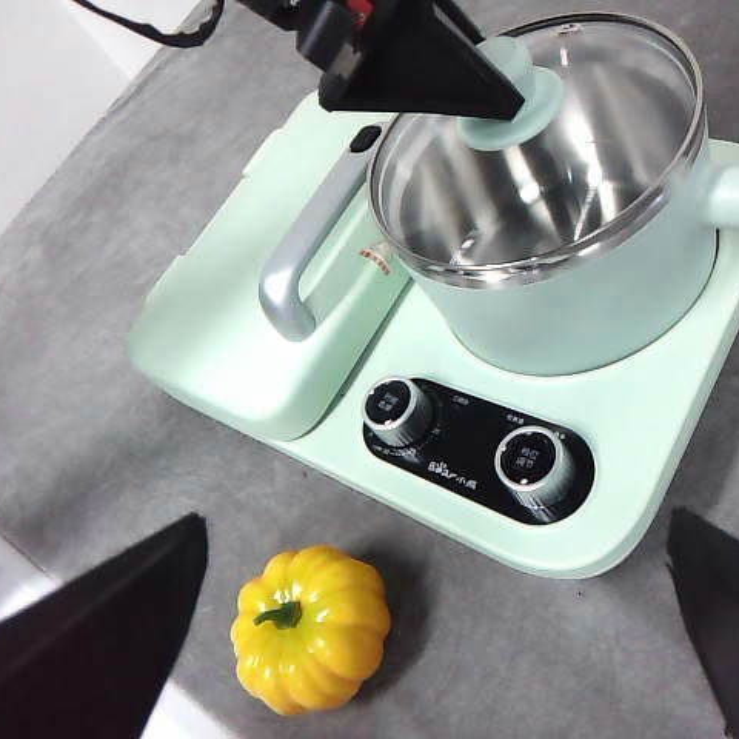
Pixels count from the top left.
Operator: how far do I still have to push forward to be even with the steamer at pixel (581, 294)
Options: 52.5 centimetres | 31.1 centimetres | 88.5 centimetres | 18.5 centimetres
Robot: 18.5 centimetres
Operator: State the up/down offset of the pumpkin at pixel (313, 628) from the gripper's pointing line in the end effector's frame.
Options: up 17.0 centimetres | down 17.0 centimetres
Robot: down 17.0 centimetres
Operator: On which side, left or right, of the fingers is the pumpkin at pixel (313, 628)?
Options: right | left
Robot: left
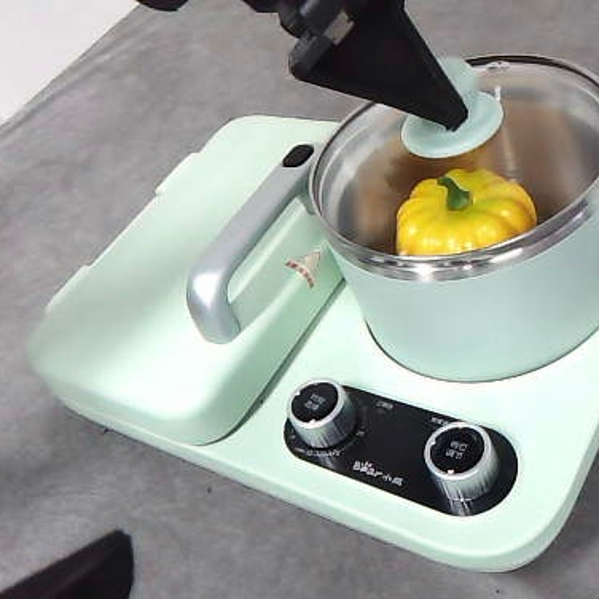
Operator: how far do I still have to push forward to be even with the pumpkin at pixel (465, 211)
Options: 27.8 centimetres | 18.3 centimetres
Robot: 27.8 centimetres
Operator: State the up/down offset of the pumpkin at pixel (465, 211) from the gripper's pointing line in the end effector's frame.
Robot: up 1.9 centimetres
Operator: On which side, left or right, of the fingers is the steamer at pixel (494, 311)?
Options: left | right
Robot: right
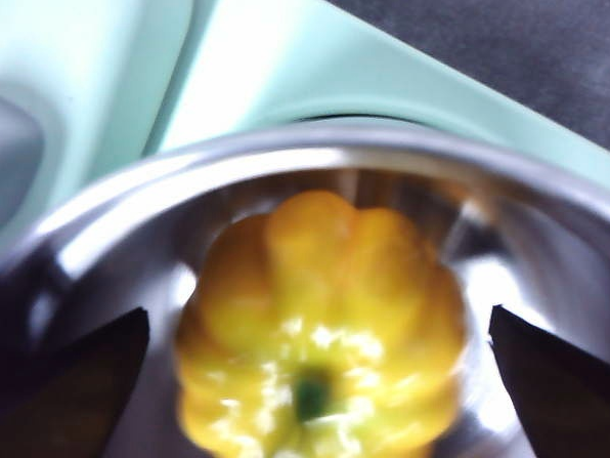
Operator: State the up/down offset of the pumpkin at pixel (316, 375) from the gripper's pointing line in the end effector's frame.
Robot: down 0.5 centimetres
